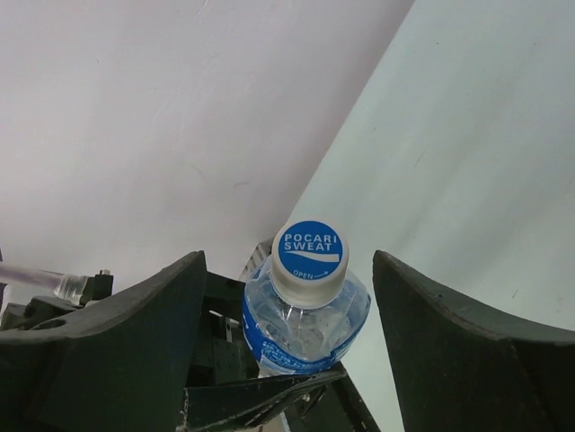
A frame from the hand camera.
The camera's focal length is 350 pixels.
To fit around the blue label seen at (310, 247), the fingers should spread 25 mm.
The distance between the camera and the blue label seen at (310, 247) comes out to 148 mm.
